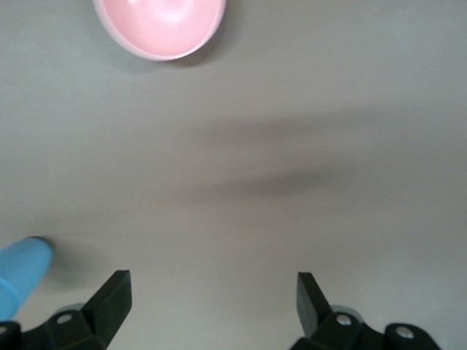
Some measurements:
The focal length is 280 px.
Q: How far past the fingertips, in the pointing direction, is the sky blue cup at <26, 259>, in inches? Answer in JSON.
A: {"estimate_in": 8.4}
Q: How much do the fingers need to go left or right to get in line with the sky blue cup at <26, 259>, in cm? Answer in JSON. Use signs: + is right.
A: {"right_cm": -27.2}
